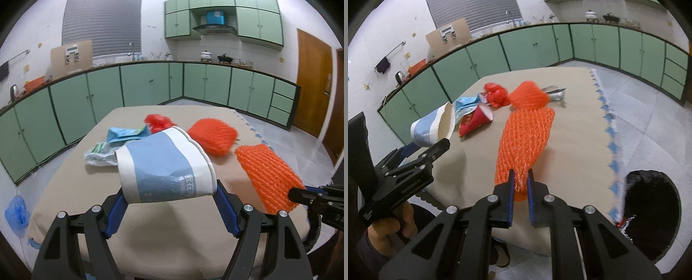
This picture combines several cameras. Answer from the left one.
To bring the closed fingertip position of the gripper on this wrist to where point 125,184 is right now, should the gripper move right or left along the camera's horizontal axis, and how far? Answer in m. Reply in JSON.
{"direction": "left", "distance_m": 0.031}

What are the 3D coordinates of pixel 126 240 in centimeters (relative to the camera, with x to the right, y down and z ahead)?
(-6.1, 12.6, 13.7)

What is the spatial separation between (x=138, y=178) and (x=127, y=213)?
125 millimetres

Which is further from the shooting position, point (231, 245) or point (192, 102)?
point (192, 102)

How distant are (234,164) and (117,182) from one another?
0.774 ft

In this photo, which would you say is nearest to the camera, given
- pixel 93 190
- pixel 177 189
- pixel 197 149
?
pixel 177 189

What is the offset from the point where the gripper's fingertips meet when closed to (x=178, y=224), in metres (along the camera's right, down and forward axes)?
(0.009, 0.073, 0.031)

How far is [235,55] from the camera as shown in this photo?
186.1 centimetres

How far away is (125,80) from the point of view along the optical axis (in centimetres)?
142.5

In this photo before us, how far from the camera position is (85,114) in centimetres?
120.2

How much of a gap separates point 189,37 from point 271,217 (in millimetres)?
2975

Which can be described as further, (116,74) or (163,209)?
(116,74)

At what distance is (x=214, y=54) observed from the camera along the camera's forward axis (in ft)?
6.878

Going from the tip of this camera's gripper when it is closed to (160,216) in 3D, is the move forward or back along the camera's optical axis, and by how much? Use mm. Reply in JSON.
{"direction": "forward", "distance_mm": 41}

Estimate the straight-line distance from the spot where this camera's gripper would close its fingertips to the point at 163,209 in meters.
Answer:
0.078

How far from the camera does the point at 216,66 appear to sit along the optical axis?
1.801 meters

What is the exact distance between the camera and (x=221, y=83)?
190.7cm

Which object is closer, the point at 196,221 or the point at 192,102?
the point at 196,221

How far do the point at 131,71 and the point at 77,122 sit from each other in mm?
906

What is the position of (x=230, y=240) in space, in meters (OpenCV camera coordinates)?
(0.080, 0.129, 0.133)

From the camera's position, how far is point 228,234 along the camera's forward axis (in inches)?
5.54

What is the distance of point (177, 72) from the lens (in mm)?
2125

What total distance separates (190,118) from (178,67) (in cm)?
212.0

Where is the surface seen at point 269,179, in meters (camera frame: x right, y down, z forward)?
(0.127, 0.044, 0.132)

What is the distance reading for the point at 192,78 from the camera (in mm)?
2191

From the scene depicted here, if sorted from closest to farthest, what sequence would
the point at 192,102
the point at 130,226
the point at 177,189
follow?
the point at 177,189 → the point at 130,226 → the point at 192,102

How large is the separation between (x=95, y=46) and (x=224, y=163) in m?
2.145
